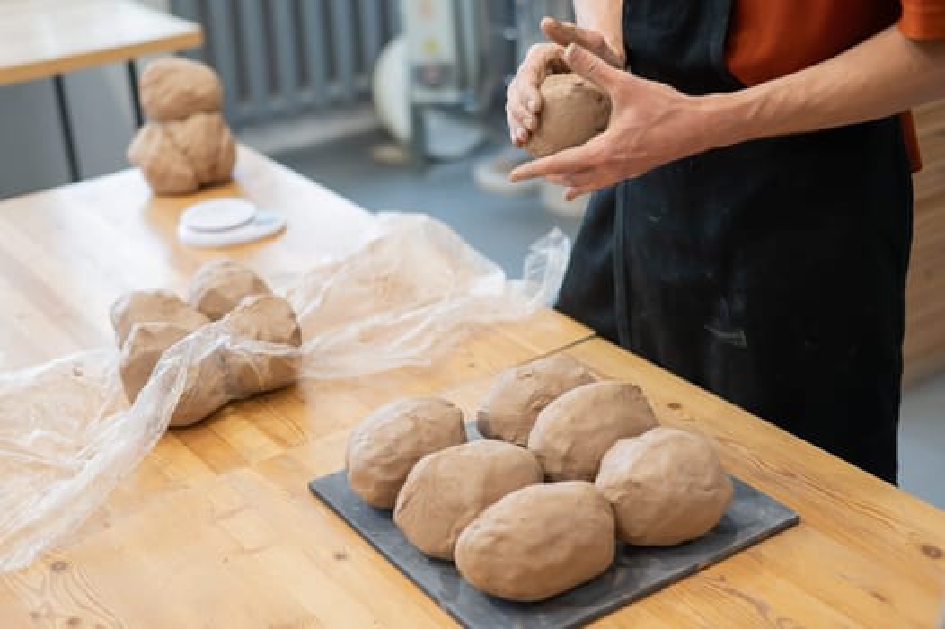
1. How much farther from the viewer is the table leg seen at x=67, y=128 than point x=742, y=527?
A. 1.90 m B. 4.69 m C. 2.99 m
A.
2. Quick one: point x=541, y=277 nearer the lens than point x=297, y=191?
A. No B. Yes
B.
3. Please give distance of point x=742, y=527 from the table leg seen at x=67, y=128.
A. 0.28 m B. 1.13 m C. 2.26 m D. 0.57 m
C.
